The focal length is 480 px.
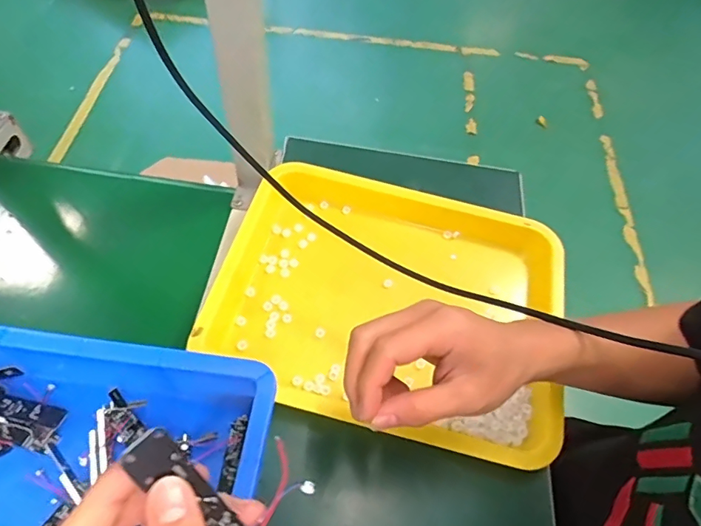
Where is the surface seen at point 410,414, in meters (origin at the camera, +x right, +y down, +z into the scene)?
(0.034, 0.087, 0.276)

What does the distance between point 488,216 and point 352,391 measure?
31.3 cm

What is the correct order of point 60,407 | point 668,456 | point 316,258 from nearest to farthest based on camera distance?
point 668,456, point 60,407, point 316,258

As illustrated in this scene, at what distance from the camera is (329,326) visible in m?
0.467

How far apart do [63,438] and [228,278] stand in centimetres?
19.3

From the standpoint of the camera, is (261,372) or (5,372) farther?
(5,372)

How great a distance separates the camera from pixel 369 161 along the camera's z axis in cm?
62.8

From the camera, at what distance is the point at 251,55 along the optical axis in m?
0.416

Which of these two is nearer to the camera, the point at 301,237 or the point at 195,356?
the point at 195,356

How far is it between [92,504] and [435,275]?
0.422m

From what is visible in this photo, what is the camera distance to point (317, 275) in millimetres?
500

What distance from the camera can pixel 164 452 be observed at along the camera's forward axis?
186mm

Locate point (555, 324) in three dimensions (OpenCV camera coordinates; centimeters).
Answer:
(14.6, 4.4, 34.1)

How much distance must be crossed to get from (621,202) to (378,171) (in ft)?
4.330

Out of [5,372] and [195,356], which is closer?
[195,356]

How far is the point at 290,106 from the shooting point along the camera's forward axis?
6.699ft

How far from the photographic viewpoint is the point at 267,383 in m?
0.362

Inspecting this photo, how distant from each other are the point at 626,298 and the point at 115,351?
231.1 centimetres

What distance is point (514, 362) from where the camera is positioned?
295 millimetres

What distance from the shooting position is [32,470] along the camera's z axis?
0.376 meters

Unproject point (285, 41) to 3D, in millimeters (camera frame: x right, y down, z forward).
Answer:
(-265, -906, 1963)

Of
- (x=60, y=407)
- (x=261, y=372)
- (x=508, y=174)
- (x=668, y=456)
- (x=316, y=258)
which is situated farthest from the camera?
(x=508, y=174)

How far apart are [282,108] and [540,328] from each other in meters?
1.908
